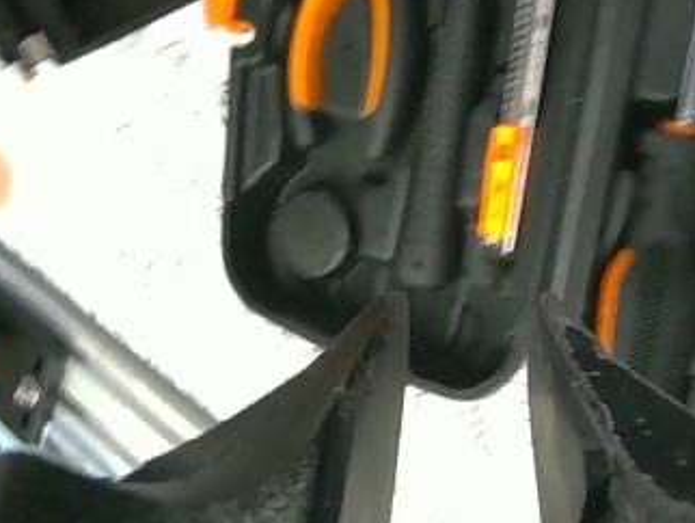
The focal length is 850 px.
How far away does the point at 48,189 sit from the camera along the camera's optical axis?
1.563 feet

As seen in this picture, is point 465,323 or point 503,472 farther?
point 503,472

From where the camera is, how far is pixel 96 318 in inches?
18.33

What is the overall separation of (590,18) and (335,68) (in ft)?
0.339

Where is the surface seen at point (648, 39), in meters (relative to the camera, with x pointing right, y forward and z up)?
(0.091, 0.244, 0.067)

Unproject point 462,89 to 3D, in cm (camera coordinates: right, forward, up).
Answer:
(4.0, 28.5, 5.9)

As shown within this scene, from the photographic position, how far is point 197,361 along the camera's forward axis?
1.387ft

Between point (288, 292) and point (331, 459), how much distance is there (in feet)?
0.889

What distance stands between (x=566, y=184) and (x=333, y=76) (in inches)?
4.06

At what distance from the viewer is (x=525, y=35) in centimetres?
26.6

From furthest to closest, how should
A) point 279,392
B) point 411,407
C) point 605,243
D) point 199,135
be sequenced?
point 199,135
point 411,407
point 605,243
point 279,392

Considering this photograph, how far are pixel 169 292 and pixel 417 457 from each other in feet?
0.503

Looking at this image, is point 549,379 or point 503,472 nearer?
point 549,379

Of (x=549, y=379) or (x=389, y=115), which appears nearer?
(x=549, y=379)

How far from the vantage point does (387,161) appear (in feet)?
1.019

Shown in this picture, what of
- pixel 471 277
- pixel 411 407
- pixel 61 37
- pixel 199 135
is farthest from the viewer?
pixel 199 135

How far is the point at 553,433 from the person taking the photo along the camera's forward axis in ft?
0.327

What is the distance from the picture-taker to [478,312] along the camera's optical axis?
0.985 ft

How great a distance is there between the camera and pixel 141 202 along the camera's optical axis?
43.2 centimetres

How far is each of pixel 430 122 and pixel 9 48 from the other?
0.150 m

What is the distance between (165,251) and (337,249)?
134 mm

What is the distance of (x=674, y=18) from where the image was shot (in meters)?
0.237

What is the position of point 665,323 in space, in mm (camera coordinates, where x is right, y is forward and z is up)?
(97, 250, -19)
